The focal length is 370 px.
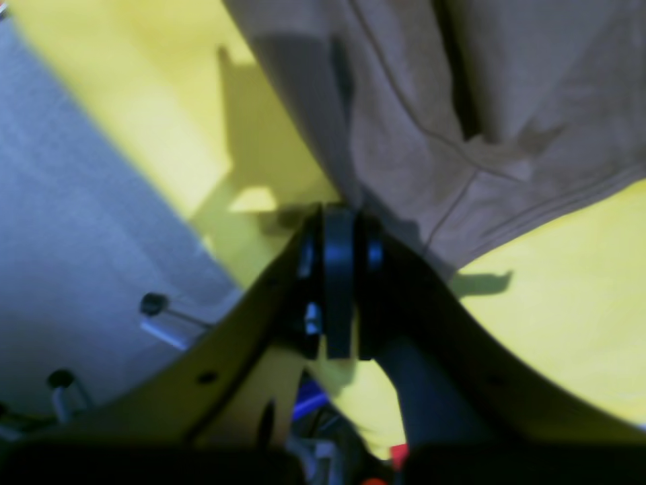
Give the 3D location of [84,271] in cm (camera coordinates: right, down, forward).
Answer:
(-57.3, 6.9, 92.5)

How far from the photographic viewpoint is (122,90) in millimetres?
105

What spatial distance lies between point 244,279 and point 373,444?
0.15 meters

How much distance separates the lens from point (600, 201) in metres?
0.13

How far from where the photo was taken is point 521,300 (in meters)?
0.16

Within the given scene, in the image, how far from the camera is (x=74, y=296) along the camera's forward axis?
96.6 cm

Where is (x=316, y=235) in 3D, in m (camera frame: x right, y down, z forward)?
(-0.001, -0.002, 0.098)

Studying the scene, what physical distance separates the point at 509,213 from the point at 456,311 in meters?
0.07

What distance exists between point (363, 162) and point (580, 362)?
171 mm

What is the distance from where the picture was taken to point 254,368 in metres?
0.06

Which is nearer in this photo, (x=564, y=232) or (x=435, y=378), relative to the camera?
(x=435, y=378)

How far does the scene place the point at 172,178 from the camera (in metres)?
0.12

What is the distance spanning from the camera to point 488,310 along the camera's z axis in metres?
0.16

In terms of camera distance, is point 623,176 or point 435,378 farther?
point 623,176

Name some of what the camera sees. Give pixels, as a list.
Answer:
- shirt (554, 102)

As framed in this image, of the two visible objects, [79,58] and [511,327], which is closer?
[79,58]

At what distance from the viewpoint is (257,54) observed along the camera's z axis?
102mm

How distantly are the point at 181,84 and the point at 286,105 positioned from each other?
0.03 metres
